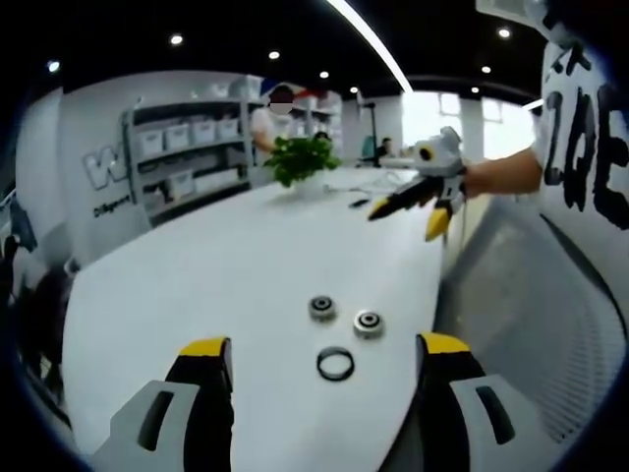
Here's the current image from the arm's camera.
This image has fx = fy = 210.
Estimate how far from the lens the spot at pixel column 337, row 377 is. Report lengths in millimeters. 207mm
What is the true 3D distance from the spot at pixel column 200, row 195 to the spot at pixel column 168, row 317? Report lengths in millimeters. 2188mm
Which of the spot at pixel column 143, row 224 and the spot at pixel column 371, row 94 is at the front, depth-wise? the spot at pixel column 143, row 224
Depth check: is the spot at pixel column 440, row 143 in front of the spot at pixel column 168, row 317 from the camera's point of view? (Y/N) Y
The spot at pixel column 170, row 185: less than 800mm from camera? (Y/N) N
